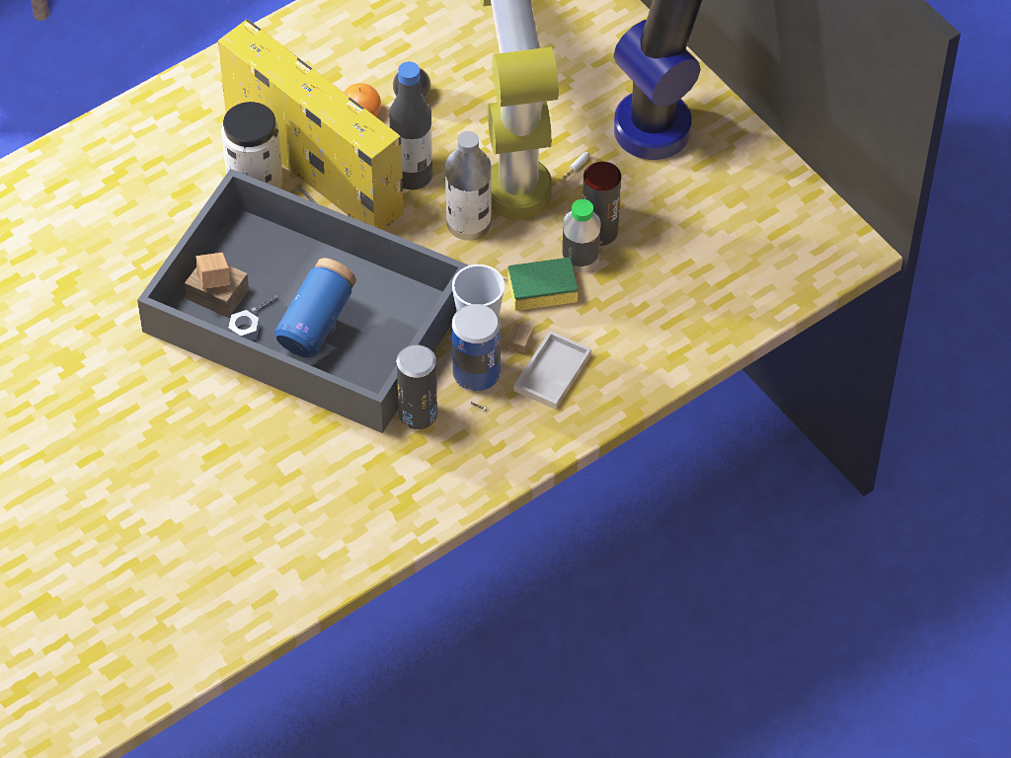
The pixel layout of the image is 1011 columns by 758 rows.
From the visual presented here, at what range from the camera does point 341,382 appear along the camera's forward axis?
416.8cm

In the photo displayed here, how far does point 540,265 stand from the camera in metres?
4.34

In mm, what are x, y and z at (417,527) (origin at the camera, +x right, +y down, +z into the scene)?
(-118, 199, 4125)

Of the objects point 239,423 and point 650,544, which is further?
point 650,544

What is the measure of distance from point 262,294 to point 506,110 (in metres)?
0.44

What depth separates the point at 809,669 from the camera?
4.71 meters

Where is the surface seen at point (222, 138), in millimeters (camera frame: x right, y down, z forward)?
(-400, -340, 4361)

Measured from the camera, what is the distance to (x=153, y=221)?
4.42 m

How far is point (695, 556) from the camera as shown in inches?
189.92

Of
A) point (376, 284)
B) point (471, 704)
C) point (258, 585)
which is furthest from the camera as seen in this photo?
point (471, 704)

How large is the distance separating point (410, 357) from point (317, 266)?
235 millimetres

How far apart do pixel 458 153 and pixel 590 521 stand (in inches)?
32.10

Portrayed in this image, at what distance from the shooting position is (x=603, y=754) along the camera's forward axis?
4.62 metres

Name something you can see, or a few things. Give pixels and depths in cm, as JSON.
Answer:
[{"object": "can", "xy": [476, 346], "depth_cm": 416.1}, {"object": "block", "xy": [212, 270], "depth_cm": 426.3}]

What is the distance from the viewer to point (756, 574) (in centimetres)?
480.5

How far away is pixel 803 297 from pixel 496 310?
44.7cm

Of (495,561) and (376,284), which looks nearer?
(376,284)

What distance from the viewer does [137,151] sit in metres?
4.49
